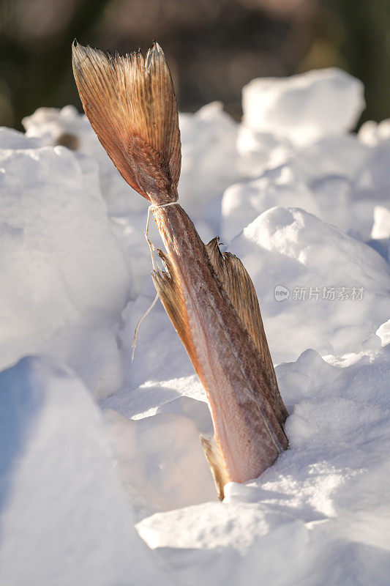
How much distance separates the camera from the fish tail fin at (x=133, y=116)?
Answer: roughly 22.2 inches
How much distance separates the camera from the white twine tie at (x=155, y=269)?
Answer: roughly 24.0 inches
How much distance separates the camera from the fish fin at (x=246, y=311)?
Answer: roughly 23.5 inches
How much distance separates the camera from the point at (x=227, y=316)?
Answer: roughly 22.8 inches
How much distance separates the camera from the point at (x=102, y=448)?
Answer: roughly 18.6 inches
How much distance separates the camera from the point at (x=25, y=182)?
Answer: roughly 29.3 inches
